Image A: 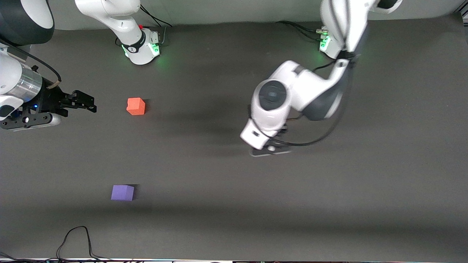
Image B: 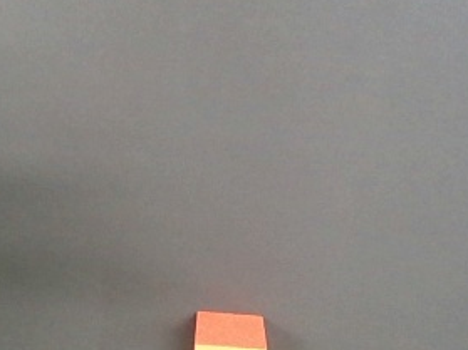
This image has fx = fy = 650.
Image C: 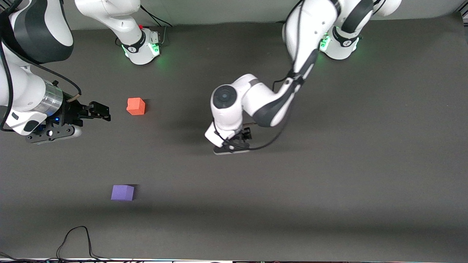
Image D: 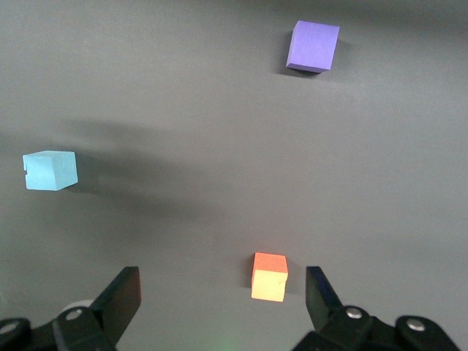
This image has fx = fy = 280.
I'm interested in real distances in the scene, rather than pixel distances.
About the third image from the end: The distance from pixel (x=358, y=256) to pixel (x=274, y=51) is 19.7 cm.
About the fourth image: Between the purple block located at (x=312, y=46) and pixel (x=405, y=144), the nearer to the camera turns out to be the purple block located at (x=312, y=46).
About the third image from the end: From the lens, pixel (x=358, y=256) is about 58.9 cm away.
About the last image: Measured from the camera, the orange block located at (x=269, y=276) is 51.9 cm away.
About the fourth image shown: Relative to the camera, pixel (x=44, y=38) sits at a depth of 49.6 cm.
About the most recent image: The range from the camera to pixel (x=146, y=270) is 60.1 cm.
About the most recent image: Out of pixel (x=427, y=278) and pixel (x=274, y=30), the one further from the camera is pixel (x=427, y=278).
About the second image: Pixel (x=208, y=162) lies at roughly 56.4 cm from the camera.
